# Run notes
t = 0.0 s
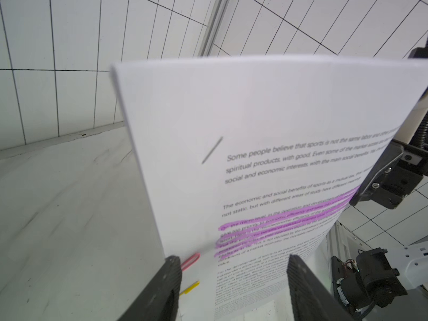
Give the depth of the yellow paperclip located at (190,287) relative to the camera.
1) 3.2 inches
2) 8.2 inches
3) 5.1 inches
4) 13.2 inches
3)
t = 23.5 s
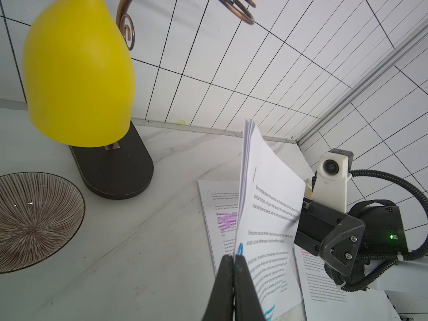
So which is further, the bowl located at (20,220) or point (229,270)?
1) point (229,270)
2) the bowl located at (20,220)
2)
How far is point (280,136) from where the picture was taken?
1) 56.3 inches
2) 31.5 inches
2)
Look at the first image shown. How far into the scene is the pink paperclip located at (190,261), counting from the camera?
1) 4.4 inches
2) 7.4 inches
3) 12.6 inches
1)
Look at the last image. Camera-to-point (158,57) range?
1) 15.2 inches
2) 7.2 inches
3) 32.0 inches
1)
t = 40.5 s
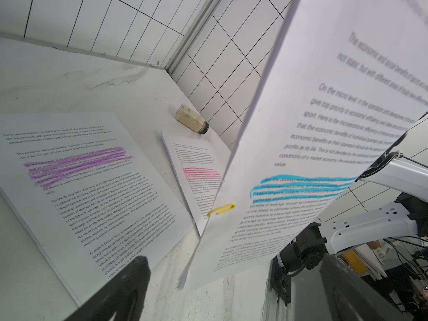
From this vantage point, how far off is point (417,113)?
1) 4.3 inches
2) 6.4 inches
1)
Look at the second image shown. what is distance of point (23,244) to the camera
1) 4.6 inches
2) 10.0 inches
2)
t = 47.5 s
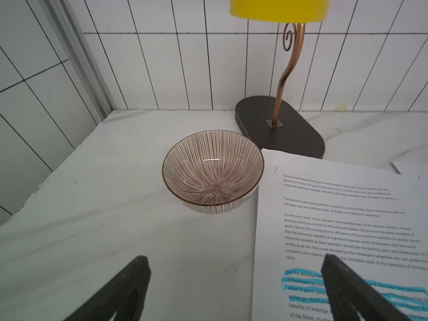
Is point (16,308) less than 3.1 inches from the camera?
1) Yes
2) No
2)
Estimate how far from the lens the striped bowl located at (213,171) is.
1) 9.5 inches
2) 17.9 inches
1)
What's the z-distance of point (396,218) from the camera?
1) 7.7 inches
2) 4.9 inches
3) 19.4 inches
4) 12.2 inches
1)
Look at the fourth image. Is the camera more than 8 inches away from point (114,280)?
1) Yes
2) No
2)
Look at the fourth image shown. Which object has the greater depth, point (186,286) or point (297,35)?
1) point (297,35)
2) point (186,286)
1)
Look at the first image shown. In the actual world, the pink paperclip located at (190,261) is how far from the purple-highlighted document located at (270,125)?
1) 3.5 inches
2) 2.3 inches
1)
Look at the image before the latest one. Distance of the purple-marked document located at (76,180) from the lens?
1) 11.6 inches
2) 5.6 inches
1)
